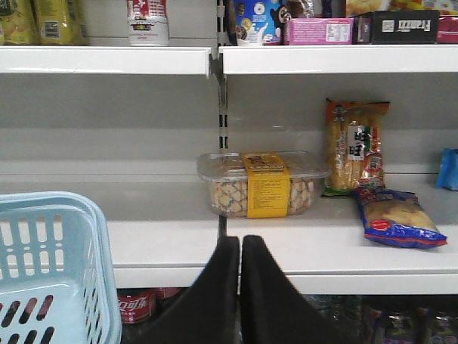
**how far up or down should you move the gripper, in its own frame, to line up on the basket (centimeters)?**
down by 22.0 cm

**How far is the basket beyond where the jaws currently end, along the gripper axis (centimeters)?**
roughly 22.6 cm

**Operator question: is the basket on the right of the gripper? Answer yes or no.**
no

